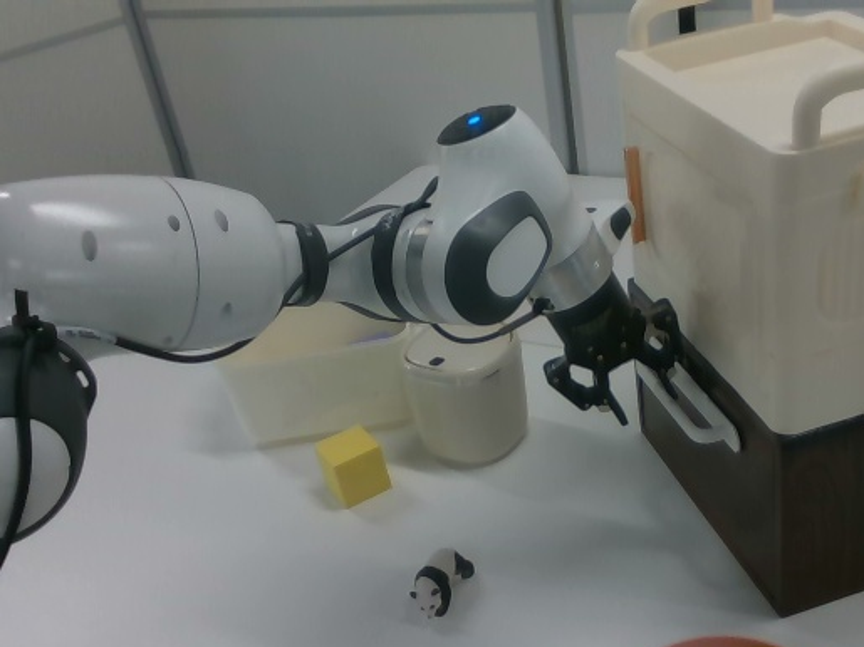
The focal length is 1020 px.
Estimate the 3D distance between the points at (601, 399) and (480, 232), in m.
0.278
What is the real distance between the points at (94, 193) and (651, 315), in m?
0.525
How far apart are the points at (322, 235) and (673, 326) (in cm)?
34.0
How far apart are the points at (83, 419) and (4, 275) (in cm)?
8.7
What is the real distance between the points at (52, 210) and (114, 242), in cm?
3.5
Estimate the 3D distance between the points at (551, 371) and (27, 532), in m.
0.536
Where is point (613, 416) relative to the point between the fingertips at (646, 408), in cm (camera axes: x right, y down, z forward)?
-3.5, 0.8, -1.0
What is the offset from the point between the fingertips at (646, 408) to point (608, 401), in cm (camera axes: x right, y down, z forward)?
-4.1, -0.7, -3.1
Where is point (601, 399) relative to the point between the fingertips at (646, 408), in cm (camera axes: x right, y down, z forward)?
-4.8, -0.8, -3.3
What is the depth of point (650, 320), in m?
0.961
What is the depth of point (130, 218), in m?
0.575
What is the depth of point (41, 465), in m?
0.513
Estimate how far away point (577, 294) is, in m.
0.881
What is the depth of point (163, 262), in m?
0.583
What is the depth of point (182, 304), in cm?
59.8
